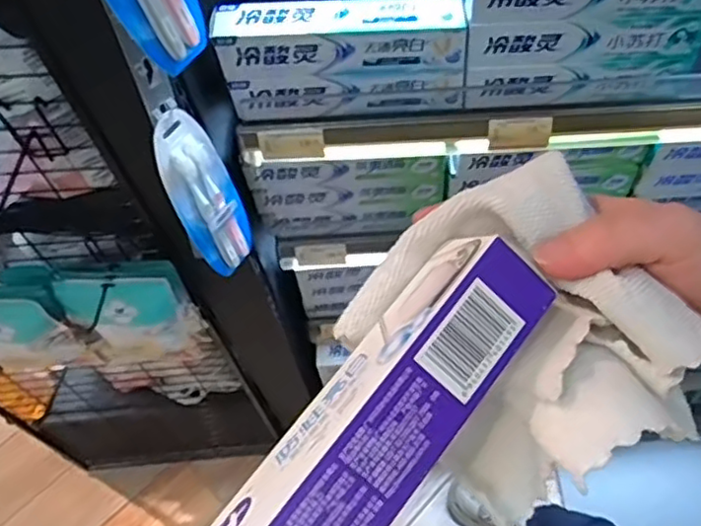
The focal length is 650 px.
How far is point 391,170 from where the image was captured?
0.751 meters

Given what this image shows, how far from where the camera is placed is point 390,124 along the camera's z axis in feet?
2.224

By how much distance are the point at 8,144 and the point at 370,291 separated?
21.13 inches

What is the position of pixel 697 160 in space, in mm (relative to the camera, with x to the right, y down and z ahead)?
(422, -124, 740)

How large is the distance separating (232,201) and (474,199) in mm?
482

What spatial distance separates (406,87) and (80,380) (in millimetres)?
857

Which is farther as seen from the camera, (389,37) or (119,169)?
(119,169)

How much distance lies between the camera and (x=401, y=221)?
0.840 meters

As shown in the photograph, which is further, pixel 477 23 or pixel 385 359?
pixel 477 23

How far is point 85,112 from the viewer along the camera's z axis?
1.998ft

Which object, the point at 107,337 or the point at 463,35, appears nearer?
the point at 463,35

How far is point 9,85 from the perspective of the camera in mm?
598

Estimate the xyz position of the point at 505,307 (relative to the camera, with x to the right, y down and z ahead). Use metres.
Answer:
(0.059, 0.017, 0.243)

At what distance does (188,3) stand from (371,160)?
0.281 meters

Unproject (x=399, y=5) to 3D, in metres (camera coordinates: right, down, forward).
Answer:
(0.046, -0.240, 0.588)

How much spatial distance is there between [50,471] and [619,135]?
137.8 cm

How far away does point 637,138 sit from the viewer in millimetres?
701

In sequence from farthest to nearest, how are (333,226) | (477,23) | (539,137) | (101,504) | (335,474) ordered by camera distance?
(101,504)
(333,226)
(539,137)
(477,23)
(335,474)

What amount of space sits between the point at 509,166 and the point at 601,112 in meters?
0.122

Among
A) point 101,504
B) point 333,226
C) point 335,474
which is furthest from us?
point 101,504

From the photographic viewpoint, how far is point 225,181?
27.74 inches

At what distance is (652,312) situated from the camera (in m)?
0.241

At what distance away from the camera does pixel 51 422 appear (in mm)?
1342
